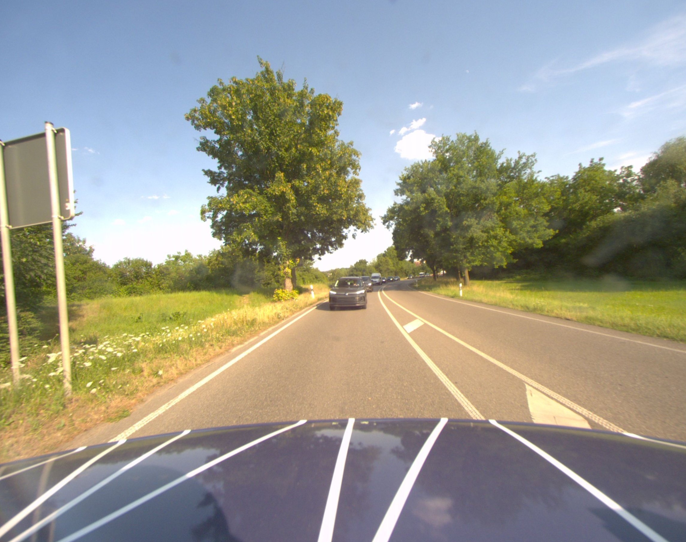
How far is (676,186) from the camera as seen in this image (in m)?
36.3

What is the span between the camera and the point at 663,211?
86.2 feet

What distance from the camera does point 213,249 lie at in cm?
3817

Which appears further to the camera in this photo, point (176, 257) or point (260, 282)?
point (176, 257)

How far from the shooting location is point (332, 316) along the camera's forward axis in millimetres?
12114

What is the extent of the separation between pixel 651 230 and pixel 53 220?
1667 inches

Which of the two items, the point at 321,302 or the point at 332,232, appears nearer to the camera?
the point at 321,302

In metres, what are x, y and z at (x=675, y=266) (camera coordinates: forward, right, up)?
(25.44, 32.02, 0.46)

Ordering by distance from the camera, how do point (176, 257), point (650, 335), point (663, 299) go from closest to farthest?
point (650, 335)
point (663, 299)
point (176, 257)

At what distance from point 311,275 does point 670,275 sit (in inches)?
1793

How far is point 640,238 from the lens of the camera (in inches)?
1123

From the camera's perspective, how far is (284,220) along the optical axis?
1810cm

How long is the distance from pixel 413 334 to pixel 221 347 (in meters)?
5.09

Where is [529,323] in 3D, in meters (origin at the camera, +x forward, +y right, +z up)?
(8.81, 6.18, -1.75)

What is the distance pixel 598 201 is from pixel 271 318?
62.6 meters

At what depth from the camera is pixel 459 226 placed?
27.8 m

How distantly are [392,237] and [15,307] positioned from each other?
4994cm

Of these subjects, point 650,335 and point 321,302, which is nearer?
point 650,335

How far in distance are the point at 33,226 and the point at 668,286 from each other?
35916mm

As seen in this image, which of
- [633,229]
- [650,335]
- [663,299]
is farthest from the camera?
[633,229]

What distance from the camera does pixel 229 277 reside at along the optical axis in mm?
33520

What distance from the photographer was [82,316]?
11738 mm

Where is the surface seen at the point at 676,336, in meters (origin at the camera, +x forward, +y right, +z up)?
(6.08, 7.78, -1.52)
